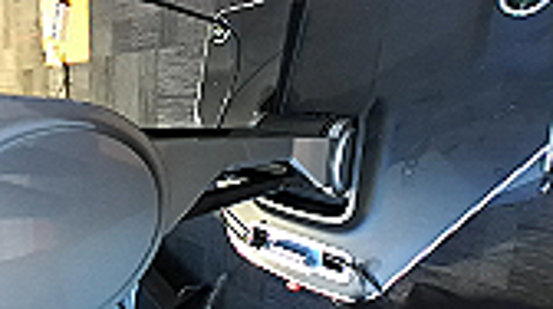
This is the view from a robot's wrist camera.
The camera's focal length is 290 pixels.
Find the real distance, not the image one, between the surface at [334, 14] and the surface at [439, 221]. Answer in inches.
17 in
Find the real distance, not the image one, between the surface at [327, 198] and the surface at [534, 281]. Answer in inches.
19 in
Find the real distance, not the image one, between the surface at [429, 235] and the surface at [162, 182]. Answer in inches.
16 in
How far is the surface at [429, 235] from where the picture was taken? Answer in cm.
42 cm
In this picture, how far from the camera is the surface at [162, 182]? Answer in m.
0.18 m
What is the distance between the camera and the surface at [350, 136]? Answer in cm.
44 cm
